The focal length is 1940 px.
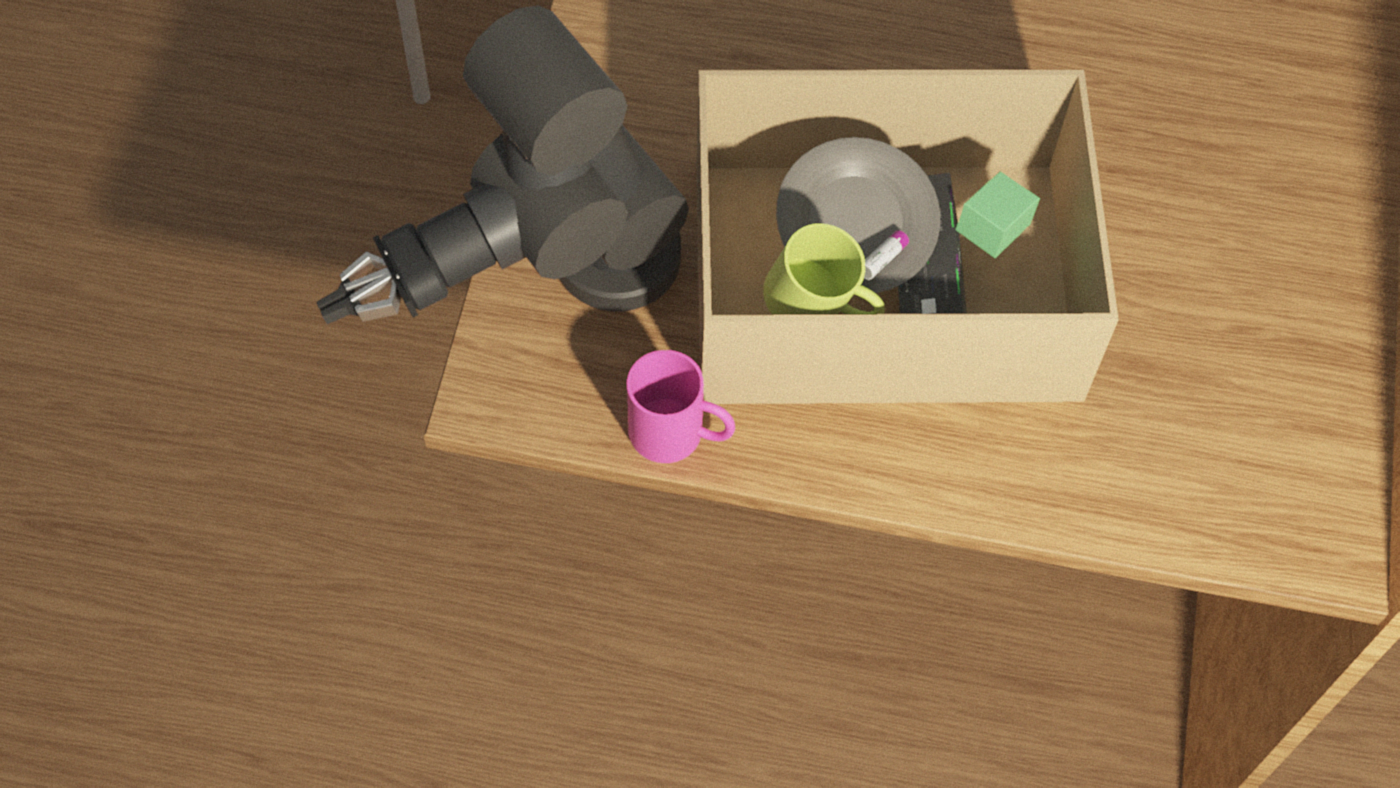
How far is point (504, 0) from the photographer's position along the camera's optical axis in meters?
3.37

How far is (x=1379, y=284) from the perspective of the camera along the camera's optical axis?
2.10m

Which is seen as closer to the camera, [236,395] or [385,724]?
[385,724]

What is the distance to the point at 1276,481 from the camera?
6.507ft

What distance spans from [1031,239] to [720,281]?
344 mm

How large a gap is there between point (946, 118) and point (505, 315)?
1.692ft

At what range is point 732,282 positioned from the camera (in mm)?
2078

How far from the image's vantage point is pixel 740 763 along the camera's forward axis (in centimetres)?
273.6

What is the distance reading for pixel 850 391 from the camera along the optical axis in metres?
1.99

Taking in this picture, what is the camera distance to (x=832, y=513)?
6.437ft

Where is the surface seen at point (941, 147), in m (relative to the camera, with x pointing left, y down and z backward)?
(-0.264, -0.270, -2.120)

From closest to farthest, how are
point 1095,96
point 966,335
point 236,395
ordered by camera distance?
point 966,335, point 1095,96, point 236,395

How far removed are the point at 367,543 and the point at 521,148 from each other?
1278 mm

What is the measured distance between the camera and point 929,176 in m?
2.03

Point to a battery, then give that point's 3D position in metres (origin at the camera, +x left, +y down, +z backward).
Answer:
[885, 253], at (-0.187, -0.142, -1.957)

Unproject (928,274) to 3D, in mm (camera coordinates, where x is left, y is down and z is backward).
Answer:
(-233, -122, -1974)

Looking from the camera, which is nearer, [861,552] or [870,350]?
[870,350]

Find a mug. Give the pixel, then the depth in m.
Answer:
(818, 275), 1.958 m

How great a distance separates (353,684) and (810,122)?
1.17m
